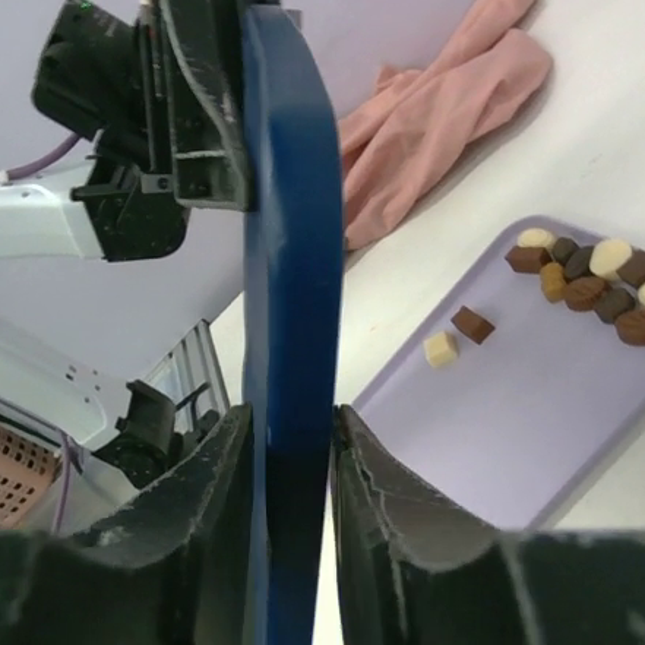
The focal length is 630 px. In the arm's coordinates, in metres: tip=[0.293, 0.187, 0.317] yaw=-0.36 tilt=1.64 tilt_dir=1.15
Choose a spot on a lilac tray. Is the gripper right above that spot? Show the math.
Lilac tray: at (500, 423)
Spot straight below the gripper: right of the image
Gap right in the image ≈ -0.060 m
Gap up in the image ≈ 0.203 m
Image right, in the arm's axes = (cos(yaw), sin(yaw)) = (cos(-0.36), sin(-0.36)) = (0.936, -0.352)
Image up, in the arm's axes = (-sin(yaw), cos(yaw)) = (0.352, 0.936)
Move = gap right * image right + gap up * image up = -0.060 * (0.936, -0.352) + 0.203 * (0.352, 0.936) = (0.015, 0.211) m
Goal = tip + move = (0.293, 0.187) + (0.015, 0.211) = (0.308, 0.398) m
Distance to move = sqrt(0.015^2 + 0.211^2) = 0.212 m
Lined up (within 0.02 m)? 0.212 >= 0.02, so no
